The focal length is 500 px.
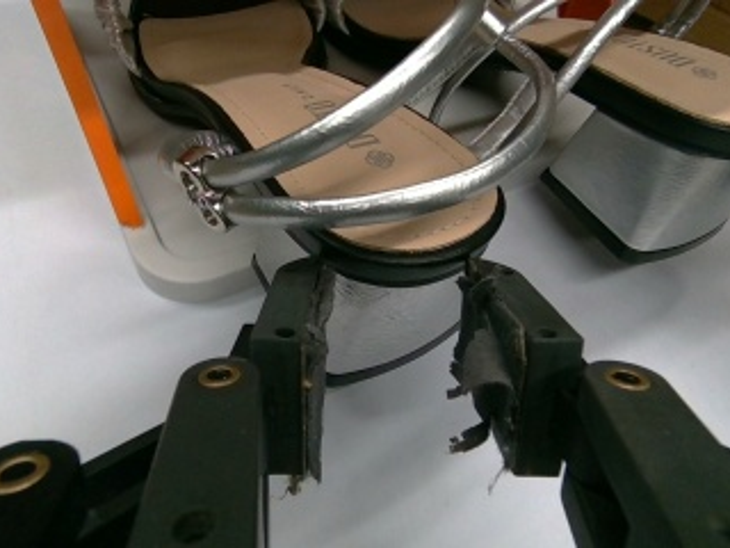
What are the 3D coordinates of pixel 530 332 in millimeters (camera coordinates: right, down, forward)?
(24, 9, 73)

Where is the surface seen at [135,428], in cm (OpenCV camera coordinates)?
(-6.5, 4.3, 13.8)

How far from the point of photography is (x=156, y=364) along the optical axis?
14.9 cm

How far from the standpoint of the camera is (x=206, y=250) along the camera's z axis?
0.164 metres

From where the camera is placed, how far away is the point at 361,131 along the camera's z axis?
3.32 inches

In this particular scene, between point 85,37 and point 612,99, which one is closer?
point 612,99

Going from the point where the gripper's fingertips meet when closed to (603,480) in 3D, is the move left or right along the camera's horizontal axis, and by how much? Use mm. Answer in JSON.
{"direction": "right", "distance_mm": 25}

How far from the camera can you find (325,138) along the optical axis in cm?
8.3

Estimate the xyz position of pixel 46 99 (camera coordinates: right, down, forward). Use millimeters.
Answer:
(-136, -75, 207)

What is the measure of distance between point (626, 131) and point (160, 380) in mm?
163

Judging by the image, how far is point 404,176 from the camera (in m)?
0.096

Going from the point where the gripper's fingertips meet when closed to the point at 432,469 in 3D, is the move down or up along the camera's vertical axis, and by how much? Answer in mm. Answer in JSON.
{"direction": "down", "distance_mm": 49}

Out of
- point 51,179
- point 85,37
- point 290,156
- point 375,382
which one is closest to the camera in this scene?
point 290,156

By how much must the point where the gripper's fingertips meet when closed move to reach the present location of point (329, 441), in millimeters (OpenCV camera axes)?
(-17, 41, 29)

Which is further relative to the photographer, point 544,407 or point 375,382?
point 375,382

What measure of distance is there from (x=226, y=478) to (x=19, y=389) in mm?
121

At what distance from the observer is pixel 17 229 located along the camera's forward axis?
169 mm

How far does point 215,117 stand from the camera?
11.4cm

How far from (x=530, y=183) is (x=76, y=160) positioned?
0.611 ft

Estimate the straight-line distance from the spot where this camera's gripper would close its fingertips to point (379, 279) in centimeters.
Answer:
2.8

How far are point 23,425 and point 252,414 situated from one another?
110mm

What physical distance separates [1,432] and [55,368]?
2.1 centimetres

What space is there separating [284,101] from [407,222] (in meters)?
0.052

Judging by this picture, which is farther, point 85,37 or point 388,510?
point 85,37

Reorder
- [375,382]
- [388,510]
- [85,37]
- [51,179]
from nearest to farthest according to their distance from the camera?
[388,510]
[375,382]
[51,179]
[85,37]

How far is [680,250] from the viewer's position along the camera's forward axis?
6.97 inches

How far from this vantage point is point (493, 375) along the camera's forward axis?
8.0cm
